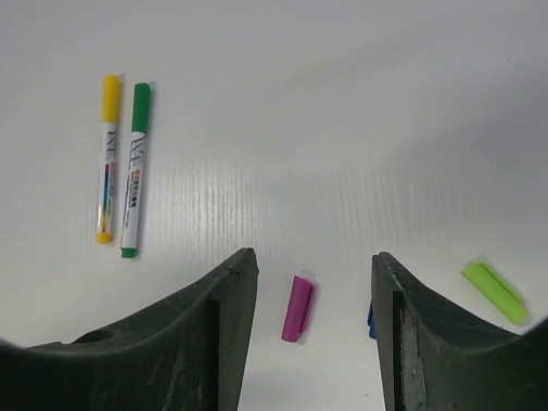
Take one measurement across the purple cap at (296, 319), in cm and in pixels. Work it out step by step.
Actual size ≈ 4.1 cm
Edges: (292, 341), (306, 279)
Apparent size = √((306 - 292)² + (341 - 279)²) = 64 px
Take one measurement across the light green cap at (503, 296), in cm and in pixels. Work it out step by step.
Actual size ≈ 4.2 cm
Edges: (469, 264), (525, 318)
Apparent size = √((525 - 469)² + (318 - 264)²) = 78 px
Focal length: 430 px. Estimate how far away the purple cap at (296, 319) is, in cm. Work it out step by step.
Depth = focal length × actual size / apparent size = 430 × 4.1 / 64 = 27.5 cm
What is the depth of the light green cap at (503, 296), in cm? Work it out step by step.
Depth = focal length × actual size / apparent size = 430 × 4.2 / 78 = 23.2 cm
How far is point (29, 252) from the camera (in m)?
0.354
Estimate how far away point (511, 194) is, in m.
0.258
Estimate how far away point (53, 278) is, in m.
0.342
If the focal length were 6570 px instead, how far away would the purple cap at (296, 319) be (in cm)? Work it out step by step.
Depth = focal length × actual size / apparent size = 6570 × 4.1 / 64 = 420.9 cm
